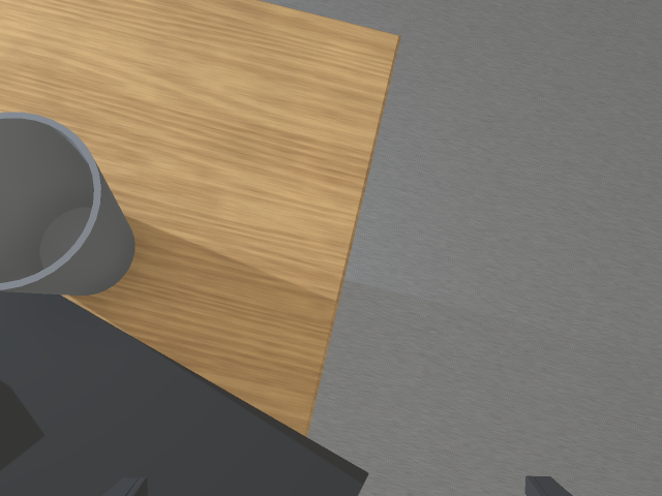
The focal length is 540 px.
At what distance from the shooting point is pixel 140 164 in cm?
34.0

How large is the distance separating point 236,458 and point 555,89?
105.0 centimetres

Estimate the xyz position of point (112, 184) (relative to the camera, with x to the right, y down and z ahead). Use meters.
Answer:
(-0.137, -0.040, 0.336)

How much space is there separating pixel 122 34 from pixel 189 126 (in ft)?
0.268

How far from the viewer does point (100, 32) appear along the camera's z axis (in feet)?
1.183

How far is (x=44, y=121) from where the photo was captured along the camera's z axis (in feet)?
0.791

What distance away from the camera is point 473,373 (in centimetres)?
95.2

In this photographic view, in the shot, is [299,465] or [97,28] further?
[97,28]

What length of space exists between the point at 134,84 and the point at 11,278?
15.2 centimetres

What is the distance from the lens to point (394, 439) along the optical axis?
0.917 metres

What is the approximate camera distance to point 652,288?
1.012m

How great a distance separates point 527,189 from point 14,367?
945 millimetres

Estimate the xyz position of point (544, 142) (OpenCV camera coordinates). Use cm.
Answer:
(42.7, -21.2, 107.0)

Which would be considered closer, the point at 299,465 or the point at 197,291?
the point at 299,465

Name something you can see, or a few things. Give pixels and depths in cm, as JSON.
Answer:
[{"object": "cup", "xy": [17, 210], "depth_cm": 29.3}]

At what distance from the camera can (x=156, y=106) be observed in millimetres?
350

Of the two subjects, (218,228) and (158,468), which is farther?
(218,228)

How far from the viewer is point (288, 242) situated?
0.335m
